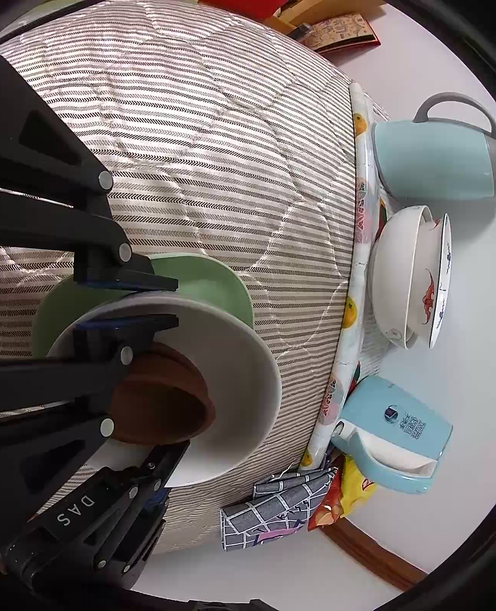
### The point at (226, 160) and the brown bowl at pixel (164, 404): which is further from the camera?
point at (226, 160)

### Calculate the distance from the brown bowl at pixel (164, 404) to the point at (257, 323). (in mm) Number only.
114

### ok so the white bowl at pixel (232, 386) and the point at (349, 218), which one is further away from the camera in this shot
point at (349, 218)

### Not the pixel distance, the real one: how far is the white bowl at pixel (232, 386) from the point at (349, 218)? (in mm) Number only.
227

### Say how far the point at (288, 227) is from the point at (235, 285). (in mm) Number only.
96

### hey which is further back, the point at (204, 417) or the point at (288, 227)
point at (288, 227)

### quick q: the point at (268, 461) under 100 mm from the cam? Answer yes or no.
No

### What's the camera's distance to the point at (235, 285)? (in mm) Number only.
146

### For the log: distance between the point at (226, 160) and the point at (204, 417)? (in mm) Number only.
179

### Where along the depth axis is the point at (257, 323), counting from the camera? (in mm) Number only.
210

